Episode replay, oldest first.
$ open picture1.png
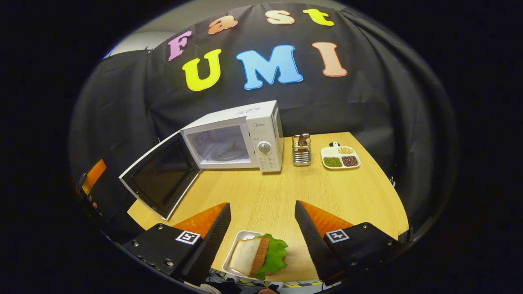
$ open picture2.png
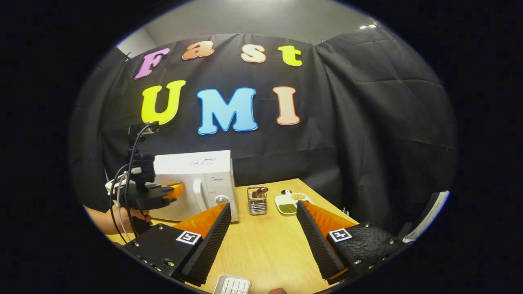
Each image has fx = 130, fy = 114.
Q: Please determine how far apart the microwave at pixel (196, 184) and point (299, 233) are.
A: They're about 365 mm apart.
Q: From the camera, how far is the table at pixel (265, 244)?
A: 288 mm.
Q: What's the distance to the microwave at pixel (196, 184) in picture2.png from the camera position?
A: 332 mm, roughly.
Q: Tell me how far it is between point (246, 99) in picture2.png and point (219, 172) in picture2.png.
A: Roughly 560 mm in a straight line.
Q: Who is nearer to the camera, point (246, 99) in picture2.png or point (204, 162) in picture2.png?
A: Point (204, 162) in picture2.png.
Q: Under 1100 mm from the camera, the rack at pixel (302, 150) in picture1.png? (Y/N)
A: Y
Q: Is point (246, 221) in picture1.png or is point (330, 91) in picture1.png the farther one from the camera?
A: Point (330, 91) in picture1.png is further.
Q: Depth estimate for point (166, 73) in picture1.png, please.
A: Close to 652 mm.
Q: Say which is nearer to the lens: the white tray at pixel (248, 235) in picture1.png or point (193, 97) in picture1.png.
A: The white tray at pixel (248, 235) in picture1.png, I think.
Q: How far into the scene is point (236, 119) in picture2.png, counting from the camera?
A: It's roughly 724 mm from the lens.
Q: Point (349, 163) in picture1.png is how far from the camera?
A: The camera is 410 mm from point (349, 163) in picture1.png.
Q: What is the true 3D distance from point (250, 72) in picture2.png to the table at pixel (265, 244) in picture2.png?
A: I'd say 989 mm.
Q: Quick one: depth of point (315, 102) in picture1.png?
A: Roughly 654 mm from the viewpoint.
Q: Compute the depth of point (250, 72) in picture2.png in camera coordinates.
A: 713 mm, roughly.
